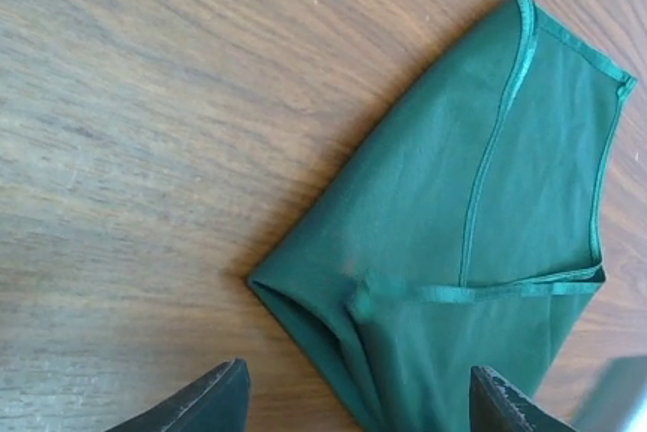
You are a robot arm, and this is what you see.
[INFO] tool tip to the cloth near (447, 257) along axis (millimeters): 138
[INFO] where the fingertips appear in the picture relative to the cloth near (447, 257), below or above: below
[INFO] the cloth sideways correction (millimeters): 40 right
